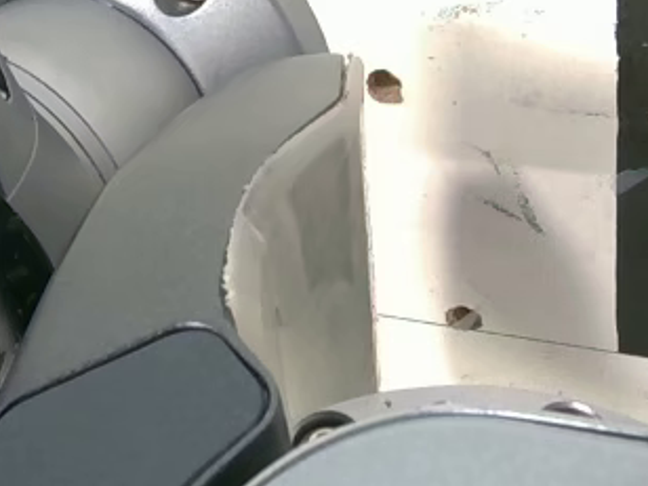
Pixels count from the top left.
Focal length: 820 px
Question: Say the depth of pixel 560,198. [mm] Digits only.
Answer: 193

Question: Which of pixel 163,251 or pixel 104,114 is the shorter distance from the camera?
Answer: pixel 163,251

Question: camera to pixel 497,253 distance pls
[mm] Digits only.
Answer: 210

